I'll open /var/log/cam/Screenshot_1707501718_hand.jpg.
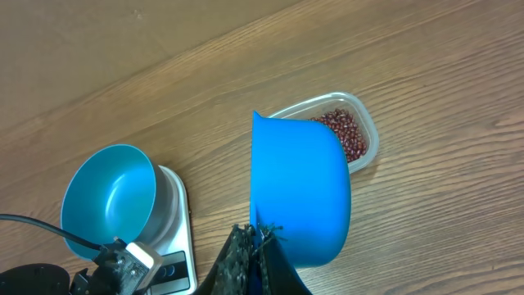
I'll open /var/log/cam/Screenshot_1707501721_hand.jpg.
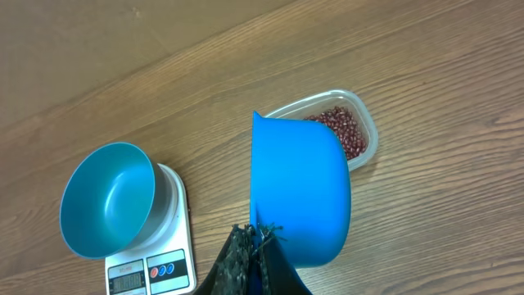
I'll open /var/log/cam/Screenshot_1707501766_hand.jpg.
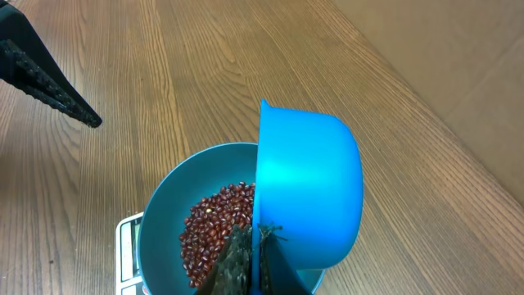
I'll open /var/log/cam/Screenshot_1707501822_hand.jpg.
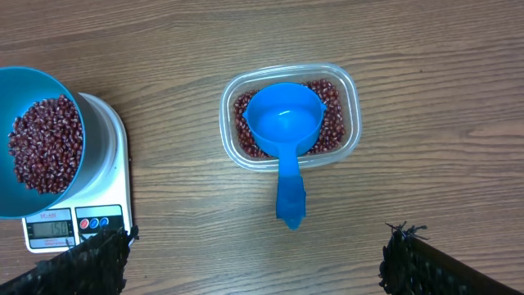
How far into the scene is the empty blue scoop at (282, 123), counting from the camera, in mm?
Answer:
333 millimetres
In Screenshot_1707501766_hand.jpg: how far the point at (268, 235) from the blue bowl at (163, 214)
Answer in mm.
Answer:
210 millimetres
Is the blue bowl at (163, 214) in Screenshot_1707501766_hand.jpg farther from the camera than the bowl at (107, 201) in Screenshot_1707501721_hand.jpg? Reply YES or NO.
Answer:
NO
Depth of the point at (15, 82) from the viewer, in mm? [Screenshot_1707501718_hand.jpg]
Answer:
575 millimetres
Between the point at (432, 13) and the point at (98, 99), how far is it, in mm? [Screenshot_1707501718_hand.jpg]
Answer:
715 millimetres
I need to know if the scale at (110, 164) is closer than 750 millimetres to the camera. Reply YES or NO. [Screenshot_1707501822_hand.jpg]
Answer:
YES
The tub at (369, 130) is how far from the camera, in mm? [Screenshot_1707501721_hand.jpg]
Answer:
344 millimetres
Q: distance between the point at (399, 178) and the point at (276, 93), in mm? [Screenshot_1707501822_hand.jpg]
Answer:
209 millimetres
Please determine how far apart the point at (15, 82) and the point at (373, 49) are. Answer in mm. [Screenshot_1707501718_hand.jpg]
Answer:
742 millimetres
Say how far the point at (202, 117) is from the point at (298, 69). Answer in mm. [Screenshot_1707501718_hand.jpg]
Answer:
204 millimetres
